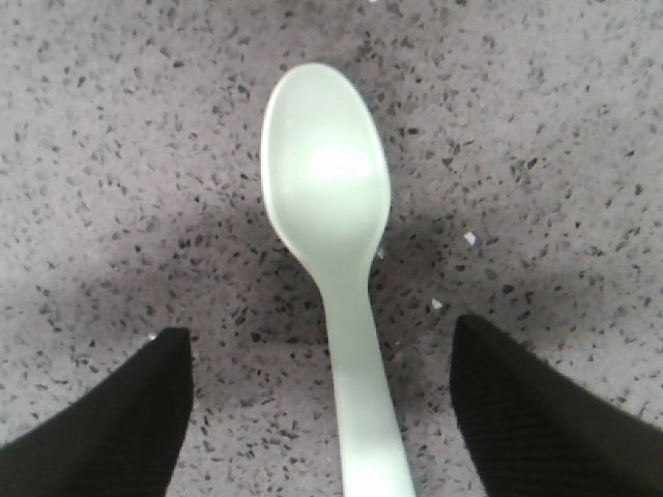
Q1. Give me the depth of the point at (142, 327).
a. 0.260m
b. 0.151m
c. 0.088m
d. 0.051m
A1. b. 0.151m

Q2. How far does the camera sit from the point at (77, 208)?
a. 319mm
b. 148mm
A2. b. 148mm

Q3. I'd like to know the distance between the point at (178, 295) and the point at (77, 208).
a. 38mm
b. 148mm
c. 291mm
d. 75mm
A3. a. 38mm

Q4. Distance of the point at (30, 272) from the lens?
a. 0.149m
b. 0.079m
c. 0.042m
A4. a. 0.149m

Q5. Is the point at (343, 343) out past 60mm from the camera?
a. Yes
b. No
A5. a. Yes

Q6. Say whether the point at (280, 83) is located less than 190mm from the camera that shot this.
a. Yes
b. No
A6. a. Yes

